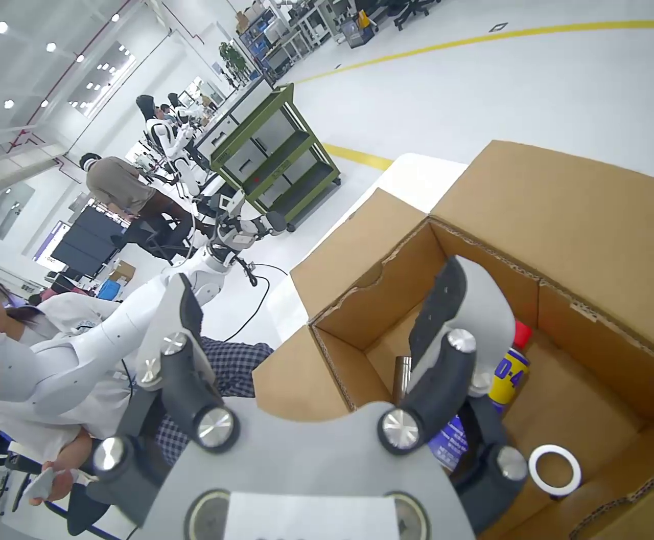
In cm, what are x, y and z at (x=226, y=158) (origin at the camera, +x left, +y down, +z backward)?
(58.2, -63.0, -150.0)

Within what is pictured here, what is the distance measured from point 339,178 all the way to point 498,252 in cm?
180.1

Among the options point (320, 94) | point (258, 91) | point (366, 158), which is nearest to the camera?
point (258, 91)

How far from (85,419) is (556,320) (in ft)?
3.253

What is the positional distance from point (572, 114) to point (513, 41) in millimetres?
1069

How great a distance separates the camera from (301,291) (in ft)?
1.359

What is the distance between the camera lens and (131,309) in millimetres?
498

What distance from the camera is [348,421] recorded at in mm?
60

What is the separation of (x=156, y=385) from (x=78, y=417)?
32.98 inches

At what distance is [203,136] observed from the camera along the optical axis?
161.6 centimetres

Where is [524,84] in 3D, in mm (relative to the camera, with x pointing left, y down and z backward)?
(-1288, -1100, -1385)

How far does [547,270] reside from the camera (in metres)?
0.211

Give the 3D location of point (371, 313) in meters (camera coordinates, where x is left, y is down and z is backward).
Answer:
(-0.083, 0.086, -0.392)

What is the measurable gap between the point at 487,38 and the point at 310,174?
1908 mm

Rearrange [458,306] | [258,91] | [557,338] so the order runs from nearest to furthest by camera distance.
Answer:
[458,306] < [557,338] < [258,91]

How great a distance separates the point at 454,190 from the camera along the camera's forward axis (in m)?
0.315

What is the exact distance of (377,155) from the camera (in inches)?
74.23

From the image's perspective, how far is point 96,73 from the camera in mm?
4441

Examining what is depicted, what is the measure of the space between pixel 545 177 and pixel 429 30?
11.395 feet

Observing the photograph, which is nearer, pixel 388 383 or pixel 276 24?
pixel 388 383

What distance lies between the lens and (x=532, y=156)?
0.840ft

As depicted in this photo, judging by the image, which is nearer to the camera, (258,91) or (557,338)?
(557,338)

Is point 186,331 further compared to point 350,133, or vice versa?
point 350,133
